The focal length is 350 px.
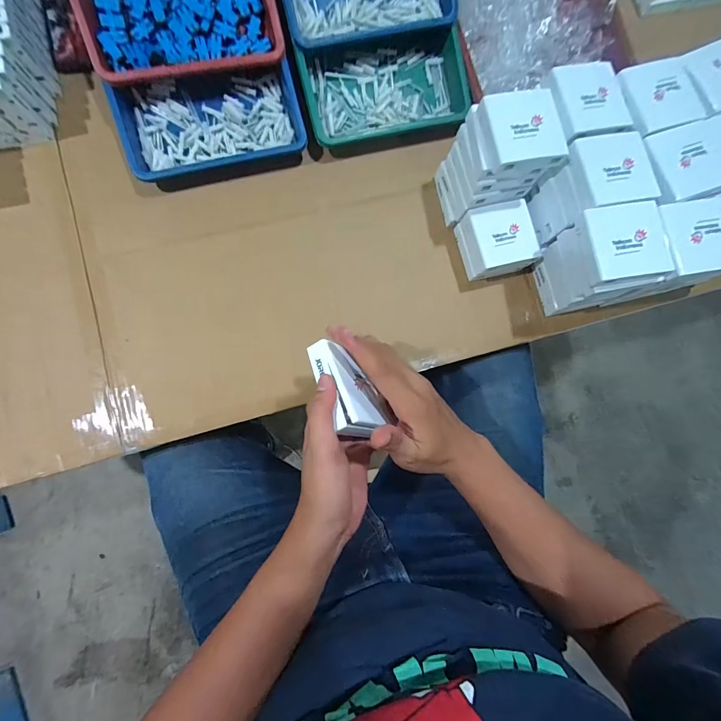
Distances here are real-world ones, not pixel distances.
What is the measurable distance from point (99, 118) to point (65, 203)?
0.133 meters

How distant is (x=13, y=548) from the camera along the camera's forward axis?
1.068m

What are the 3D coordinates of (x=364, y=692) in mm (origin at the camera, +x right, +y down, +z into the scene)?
(3, 245, 259)

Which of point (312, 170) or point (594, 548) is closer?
point (594, 548)

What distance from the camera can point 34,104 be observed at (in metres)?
0.462

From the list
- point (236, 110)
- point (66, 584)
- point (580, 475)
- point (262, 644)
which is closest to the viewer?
point (262, 644)

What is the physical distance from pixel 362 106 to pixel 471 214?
238 millimetres

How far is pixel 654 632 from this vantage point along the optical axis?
327 millimetres

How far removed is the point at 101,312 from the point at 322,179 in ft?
1.217

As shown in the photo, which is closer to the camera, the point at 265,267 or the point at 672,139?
the point at 672,139

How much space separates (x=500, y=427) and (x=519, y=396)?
0.235 ft

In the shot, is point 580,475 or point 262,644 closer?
point 262,644

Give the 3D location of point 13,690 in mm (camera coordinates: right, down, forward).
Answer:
(-1009, 959, 1023)

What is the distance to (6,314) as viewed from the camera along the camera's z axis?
46.8 cm

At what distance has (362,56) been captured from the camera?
1.695ft

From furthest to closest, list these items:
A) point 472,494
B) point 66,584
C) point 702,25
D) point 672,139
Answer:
point 66,584 > point 702,25 > point 672,139 > point 472,494

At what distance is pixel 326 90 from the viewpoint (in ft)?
1.689

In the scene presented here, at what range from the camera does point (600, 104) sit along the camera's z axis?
0.409 metres

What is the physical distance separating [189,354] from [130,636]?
3.586 ft

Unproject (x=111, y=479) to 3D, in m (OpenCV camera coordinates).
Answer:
(-0.758, 0.362, 1.069)

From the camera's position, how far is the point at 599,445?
131.3 centimetres

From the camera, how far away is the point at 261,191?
550 mm

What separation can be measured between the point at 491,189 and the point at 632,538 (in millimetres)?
1582
